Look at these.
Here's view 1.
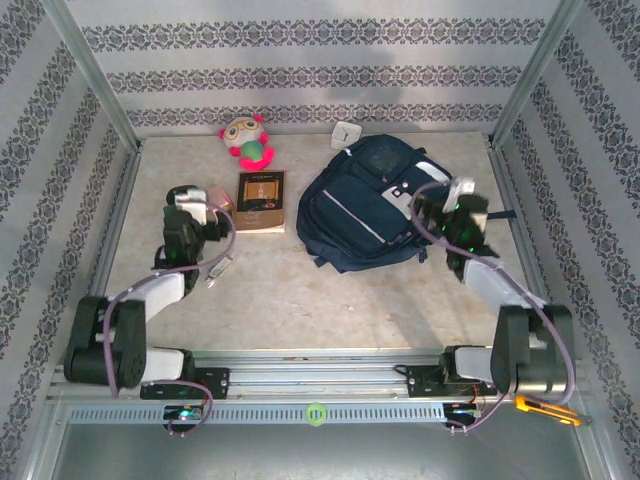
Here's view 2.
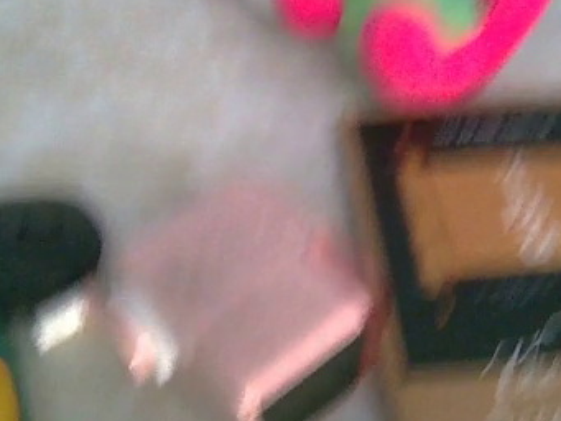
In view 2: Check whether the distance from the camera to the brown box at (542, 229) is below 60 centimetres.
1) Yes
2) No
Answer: 1
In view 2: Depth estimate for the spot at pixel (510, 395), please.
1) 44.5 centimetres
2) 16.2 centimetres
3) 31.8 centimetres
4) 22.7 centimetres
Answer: 4
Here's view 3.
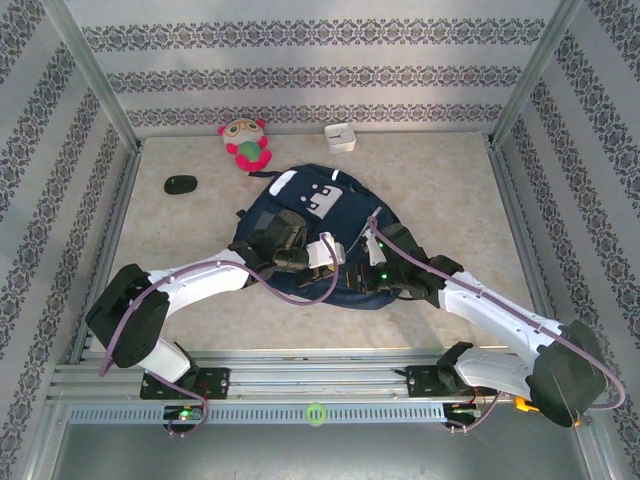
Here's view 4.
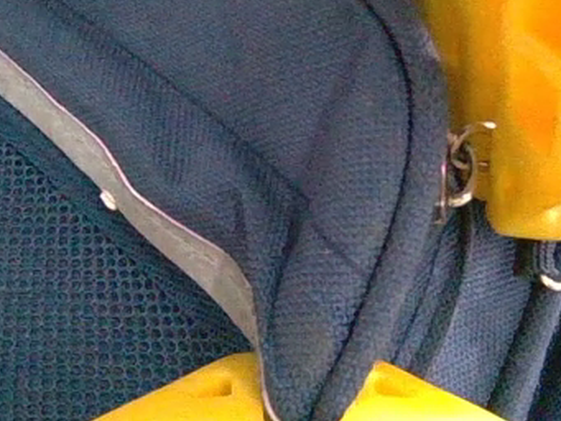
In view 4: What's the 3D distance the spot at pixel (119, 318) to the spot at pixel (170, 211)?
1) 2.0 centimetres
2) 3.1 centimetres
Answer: 1
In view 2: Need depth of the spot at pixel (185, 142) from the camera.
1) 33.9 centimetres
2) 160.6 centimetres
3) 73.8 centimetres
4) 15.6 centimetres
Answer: 1
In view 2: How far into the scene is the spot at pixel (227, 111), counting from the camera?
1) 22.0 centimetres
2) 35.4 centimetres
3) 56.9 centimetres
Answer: 2
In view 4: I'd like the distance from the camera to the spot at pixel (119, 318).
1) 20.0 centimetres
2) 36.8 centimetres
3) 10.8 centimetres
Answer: 3
